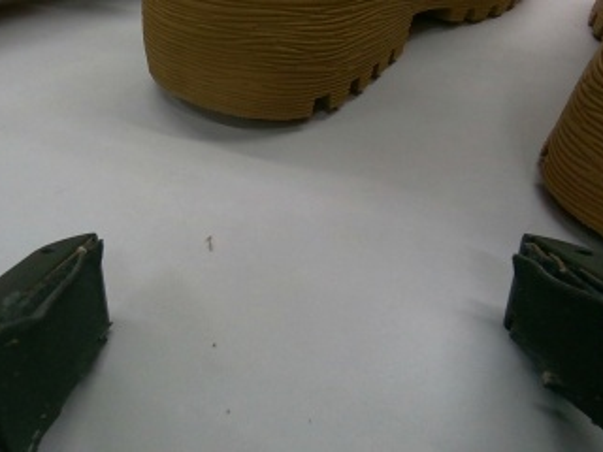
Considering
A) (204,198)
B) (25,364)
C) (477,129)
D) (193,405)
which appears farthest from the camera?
(477,129)

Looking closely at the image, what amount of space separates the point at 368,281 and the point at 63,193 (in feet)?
0.316

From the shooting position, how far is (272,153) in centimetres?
14.2

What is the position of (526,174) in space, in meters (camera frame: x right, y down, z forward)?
(0.074, -0.017, 0.141)

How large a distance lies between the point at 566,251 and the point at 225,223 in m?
0.081

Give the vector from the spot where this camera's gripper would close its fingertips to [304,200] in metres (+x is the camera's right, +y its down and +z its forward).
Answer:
(0.001, -0.016, 0.014)

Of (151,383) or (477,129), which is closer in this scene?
(151,383)

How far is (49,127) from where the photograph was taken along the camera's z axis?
0.145 m

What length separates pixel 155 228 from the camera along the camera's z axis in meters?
0.115

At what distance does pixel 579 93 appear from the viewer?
123mm

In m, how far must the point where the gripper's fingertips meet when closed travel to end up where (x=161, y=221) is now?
0.042

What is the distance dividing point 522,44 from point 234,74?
0.160 metres

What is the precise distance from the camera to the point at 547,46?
0.213 meters

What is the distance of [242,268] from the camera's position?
0.354 ft

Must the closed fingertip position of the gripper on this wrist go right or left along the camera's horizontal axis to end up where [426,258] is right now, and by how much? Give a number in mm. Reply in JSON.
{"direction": "right", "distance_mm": 34}

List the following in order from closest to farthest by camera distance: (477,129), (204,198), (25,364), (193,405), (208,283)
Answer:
(25,364), (193,405), (208,283), (204,198), (477,129)

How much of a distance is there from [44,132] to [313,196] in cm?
10.2

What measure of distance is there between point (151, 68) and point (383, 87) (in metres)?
0.094

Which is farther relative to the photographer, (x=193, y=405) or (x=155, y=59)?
(x=155, y=59)

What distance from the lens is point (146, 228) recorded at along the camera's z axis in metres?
0.115

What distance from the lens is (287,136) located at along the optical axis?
148 mm

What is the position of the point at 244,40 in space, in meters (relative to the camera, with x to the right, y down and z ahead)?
(-0.018, -0.057, 0.125)

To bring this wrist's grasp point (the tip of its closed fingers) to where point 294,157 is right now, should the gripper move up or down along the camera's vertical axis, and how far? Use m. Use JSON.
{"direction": "up", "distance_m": 0.032}

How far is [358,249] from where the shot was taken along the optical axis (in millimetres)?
115

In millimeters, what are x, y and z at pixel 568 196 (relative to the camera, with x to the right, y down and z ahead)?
(75, -8, 121)

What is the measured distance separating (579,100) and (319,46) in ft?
0.252

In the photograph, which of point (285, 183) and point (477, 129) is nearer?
point (285, 183)
